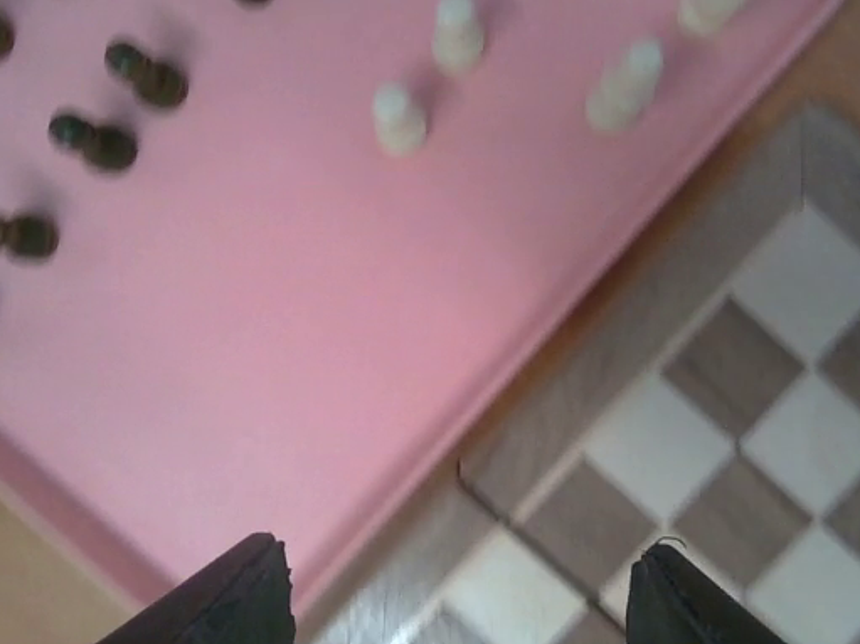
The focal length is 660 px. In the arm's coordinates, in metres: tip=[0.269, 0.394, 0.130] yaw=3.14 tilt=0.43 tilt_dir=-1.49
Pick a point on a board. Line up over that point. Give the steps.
Board: at (795, 431)
Spot straight below the gripper: (479, 460)
Offset right in the image: about 0.088 m
Offset up in the image: about 0.008 m
Image right, in the arm's axes = (cos(yaw), sin(yaw)) = (cos(3.14), sin(3.14)) = (-1.000, 0.002)
Image up, in the arm's axes = (-sin(yaw), cos(yaw)) = (-0.002, -1.000)
Move = offset right * image right + offset up * image up = 0.088 * (-1.000, 0.002) + 0.008 * (-0.002, -1.000) = (-0.088, -0.008) m
New position = tip + move = (0.269, 0.394) + (-0.088, -0.008) = (0.181, 0.386) m
Distance to move = sqrt((-0.088)^2 + (-0.008)^2) = 0.088 m
Lined up to begin with (within 0.02 m)? 0.088 >= 0.02, so no
